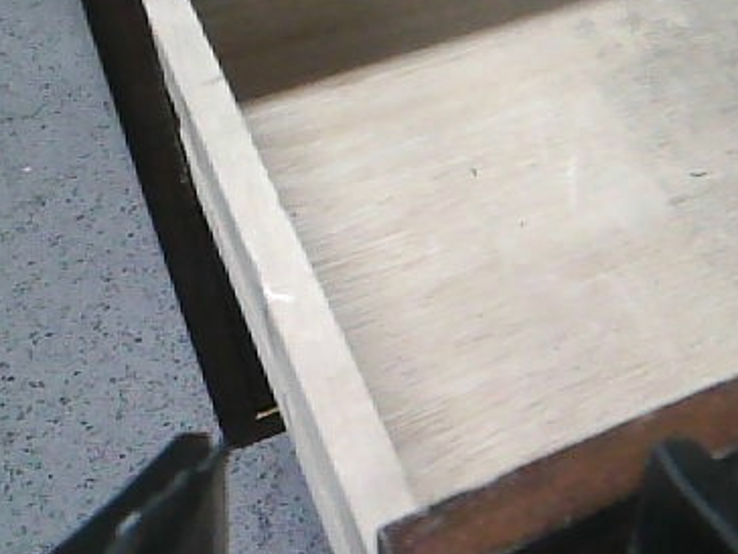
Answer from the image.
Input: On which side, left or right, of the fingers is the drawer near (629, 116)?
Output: right
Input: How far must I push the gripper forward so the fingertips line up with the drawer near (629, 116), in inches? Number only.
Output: 6.7
